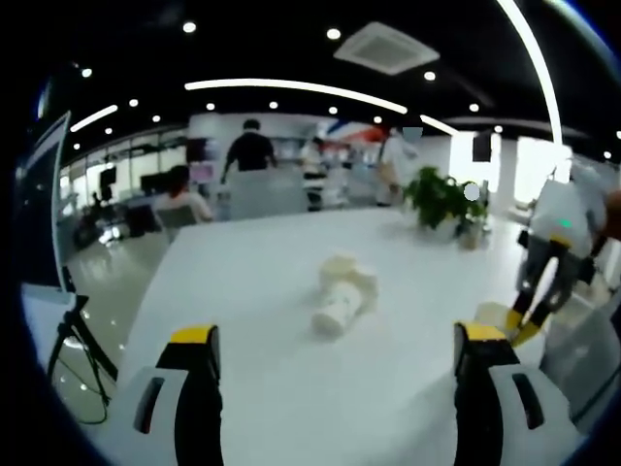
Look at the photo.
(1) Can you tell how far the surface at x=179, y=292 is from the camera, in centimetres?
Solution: 38.7
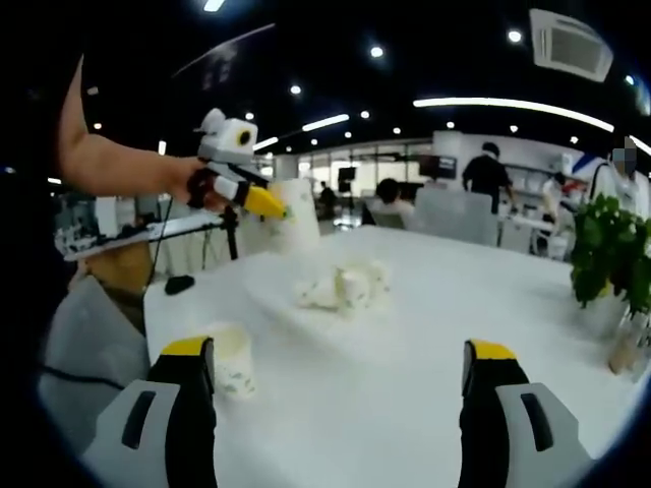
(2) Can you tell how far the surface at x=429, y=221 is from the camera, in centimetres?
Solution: 110.5
